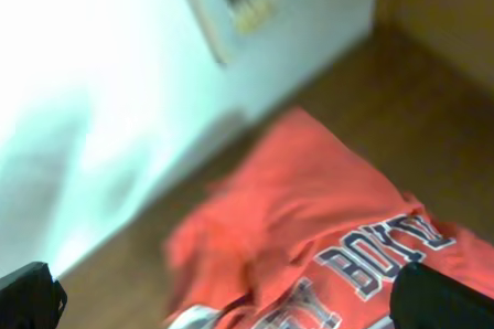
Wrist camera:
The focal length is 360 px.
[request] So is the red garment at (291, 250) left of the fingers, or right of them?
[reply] Right, judging by the image.
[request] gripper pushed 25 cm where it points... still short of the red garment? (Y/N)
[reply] N.
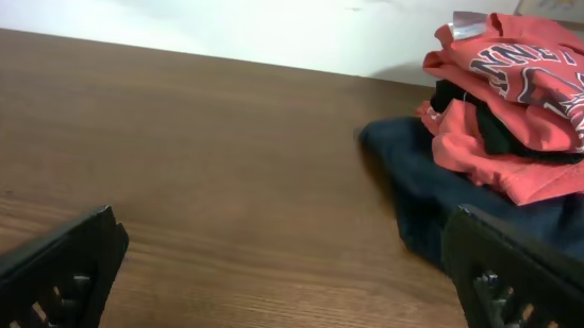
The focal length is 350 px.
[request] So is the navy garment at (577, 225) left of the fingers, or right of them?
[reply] Right, judging by the image.
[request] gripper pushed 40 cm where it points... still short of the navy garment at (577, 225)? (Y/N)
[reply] N.
